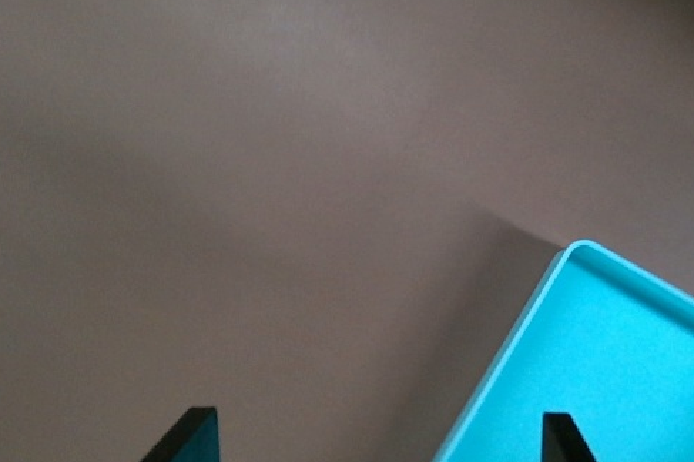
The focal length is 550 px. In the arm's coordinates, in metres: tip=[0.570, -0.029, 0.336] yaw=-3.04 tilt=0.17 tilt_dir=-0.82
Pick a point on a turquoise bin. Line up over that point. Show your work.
Turquoise bin: at (689, 405)
Spot straight below the gripper: (446, 295)
Gap right in the picture ≈ 0.214 m
Gap up in the picture ≈ -0.099 m
Picture right, in the arm's axes = (cos(yaw), sin(yaw)) = (cos(-3.04), sin(-3.04)) = (-0.995, -0.101)
Picture up, in the arm's axes = (-sin(yaw), cos(yaw)) = (0.101, -0.995)
Move = gap right × picture right + gap up × picture up = 0.214 × (-0.995, -0.101) + (-0.099) × (0.101, -0.995) = (-0.223, 0.077) m
Goal = tip + move = (0.570, -0.029) + (-0.223, 0.077) = (0.347, 0.048) m
Distance to move = √((-0.223)² + 0.077²) = 0.236 m
Lined up before moving (within 0.02 m)? 0.236 ≥ 0.02, so no
